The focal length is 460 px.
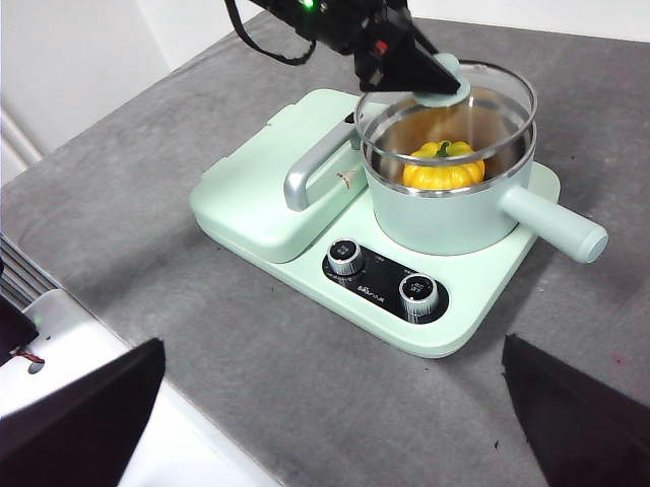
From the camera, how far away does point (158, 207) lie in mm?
674

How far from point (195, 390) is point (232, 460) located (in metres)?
0.086

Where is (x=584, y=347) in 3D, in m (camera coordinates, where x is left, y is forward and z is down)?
(-0.224, 0.410, 0.094)

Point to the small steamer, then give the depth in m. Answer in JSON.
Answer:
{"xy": [447, 218], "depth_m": 0.400}

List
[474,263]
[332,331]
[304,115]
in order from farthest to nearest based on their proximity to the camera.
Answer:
[304,115]
[332,331]
[474,263]

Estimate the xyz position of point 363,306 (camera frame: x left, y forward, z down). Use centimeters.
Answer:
(-2.8, 42.2, 6.0)

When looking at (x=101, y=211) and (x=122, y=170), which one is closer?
(x=101, y=211)

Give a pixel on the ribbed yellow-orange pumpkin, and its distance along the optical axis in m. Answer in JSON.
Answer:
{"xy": [445, 171], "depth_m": 0.403}

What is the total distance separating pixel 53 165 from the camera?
2.672 ft

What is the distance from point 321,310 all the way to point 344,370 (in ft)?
0.247

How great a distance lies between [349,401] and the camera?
42.2 centimetres

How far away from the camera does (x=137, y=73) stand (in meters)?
1.537

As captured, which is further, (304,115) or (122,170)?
(122,170)

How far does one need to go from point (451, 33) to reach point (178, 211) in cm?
57.1

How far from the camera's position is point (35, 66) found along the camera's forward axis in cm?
131.2

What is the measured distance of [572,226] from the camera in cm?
35.1

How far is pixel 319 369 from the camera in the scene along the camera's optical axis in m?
0.449

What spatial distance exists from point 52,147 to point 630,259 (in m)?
1.575

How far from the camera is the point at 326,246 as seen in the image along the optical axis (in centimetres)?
47.9
